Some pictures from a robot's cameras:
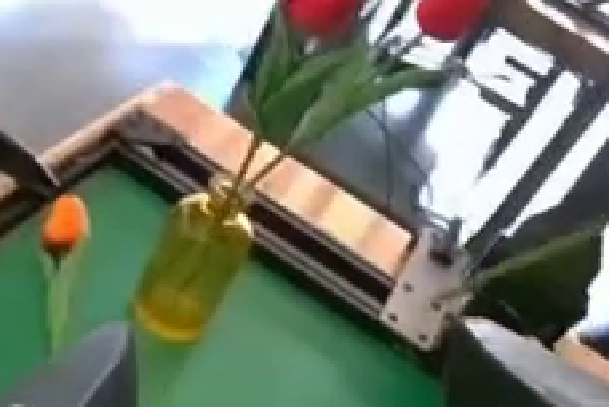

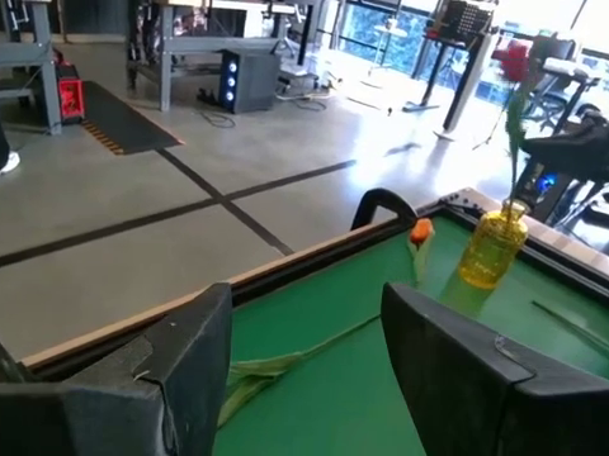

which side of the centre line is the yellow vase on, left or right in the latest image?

Right.

